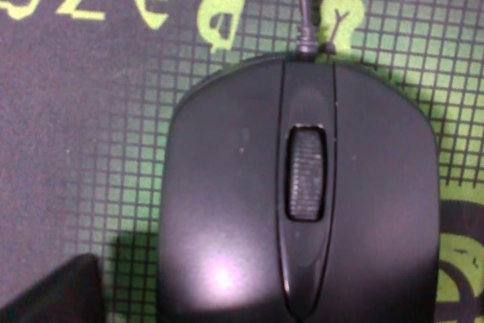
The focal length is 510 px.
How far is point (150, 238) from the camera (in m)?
0.13
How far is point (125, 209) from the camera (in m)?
0.13
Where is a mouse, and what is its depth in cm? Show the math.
Position in the image: (299, 236)
Edge pixels: (161, 207), (438, 207)
Span in pixels = 438 - 161 = 277 px
Real span ~ 5.6 cm
Distance = focal length * real span / span in pixels = 510 * 5.6 / 277 = 10.3 cm
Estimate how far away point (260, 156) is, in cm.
10.4
